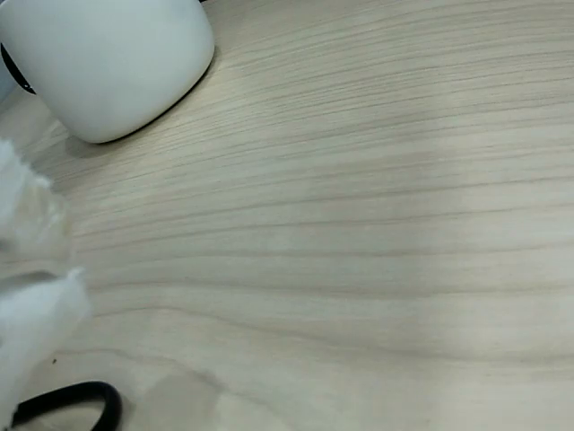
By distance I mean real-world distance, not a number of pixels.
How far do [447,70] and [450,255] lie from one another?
0.231 feet

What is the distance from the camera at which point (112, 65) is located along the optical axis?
0.18 metres

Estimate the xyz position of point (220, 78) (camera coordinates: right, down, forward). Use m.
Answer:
(-0.038, -0.062, 0.212)

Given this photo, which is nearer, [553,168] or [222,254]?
[553,168]

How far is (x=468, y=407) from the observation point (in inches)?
3.09

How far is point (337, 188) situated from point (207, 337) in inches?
1.87

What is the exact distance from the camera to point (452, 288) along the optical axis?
96 mm

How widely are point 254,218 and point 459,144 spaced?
0.179 ft

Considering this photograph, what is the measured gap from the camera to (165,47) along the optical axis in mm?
192

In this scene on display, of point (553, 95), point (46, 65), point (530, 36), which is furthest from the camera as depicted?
point (46, 65)

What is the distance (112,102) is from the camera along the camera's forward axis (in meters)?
0.19

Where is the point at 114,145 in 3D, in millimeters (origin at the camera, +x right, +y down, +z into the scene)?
(-85, -35, 214)

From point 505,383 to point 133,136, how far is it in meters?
0.18

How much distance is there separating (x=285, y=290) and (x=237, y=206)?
0.04 metres

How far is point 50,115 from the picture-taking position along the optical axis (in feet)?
1.04

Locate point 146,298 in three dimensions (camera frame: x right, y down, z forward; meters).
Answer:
(-0.043, 0.018, 0.132)

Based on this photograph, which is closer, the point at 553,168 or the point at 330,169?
the point at 553,168

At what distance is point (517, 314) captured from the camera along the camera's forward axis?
86 millimetres

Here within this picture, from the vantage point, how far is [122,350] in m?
0.12

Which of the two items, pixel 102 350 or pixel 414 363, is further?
pixel 102 350

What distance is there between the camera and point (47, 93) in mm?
187

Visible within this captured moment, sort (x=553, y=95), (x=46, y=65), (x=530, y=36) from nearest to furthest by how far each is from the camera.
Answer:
(x=553, y=95), (x=530, y=36), (x=46, y=65)

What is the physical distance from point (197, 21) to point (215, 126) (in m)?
0.06
